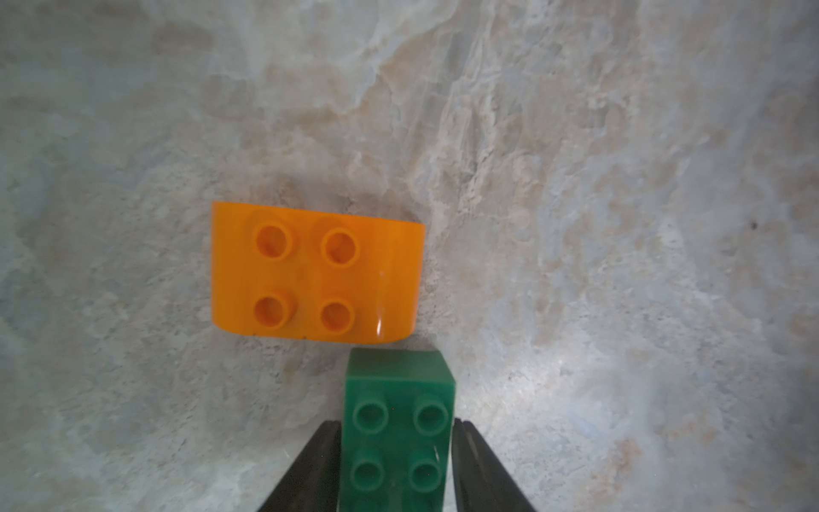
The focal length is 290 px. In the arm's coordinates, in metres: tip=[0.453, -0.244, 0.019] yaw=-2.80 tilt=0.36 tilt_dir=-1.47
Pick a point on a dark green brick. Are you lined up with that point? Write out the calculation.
Dark green brick: pixel (399, 399)
Spot straight below the gripper: (398, 431)
Offset right in the picture ≈ -0.002 m
Offset up in the picture ≈ 0.020 m
Picture right, in the arm's axes = (cos(yaw), sin(yaw)) = (cos(-2.80), sin(-2.80)) = (-0.942, -0.335)
Picture up, in the arm's axes = (-sin(yaw), cos(yaw)) = (0.335, -0.942)
Move = offset right × picture right + offset up × picture up = -0.002 × (-0.942, -0.335) + 0.020 × (0.335, -0.942) = (0.009, -0.018) m
Goal = tip + move = (0.453, -0.244) + (0.009, -0.018) = (0.462, -0.262) m
Distance to move = √(0.009² + (-0.018)²) = 0.02012 m
Lined up (within 0.02 m)? 0.02012 ≥ 0.02, so no
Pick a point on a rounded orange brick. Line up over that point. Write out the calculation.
Rounded orange brick: pixel (314, 271)
Spot straight below the gripper: (398, 431)
Offset right in the picture ≈ -0.023 m
Offset up in the picture ≈ 0.053 m
Picture right, in the arm's axes = (cos(yaw), sin(yaw)) = (cos(-2.80), sin(-2.80)) = (-0.942, -0.335)
Picture up, in the arm's axes = (-sin(yaw), cos(yaw)) = (0.335, -0.942)
Move = offset right × picture right + offset up × picture up = -0.023 × (-0.942, -0.335) + 0.053 × (0.335, -0.942) = (0.039, -0.042) m
Goal = tip + move = (0.453, -0.244) + (0.039, -0.042) = (0.492, -0.286) m
Distance to move = √(0.039² + (-0.042)²) = 0.057 m
Already lined up (within 0.02 m)? 0.057 ≥ 0.02, so no
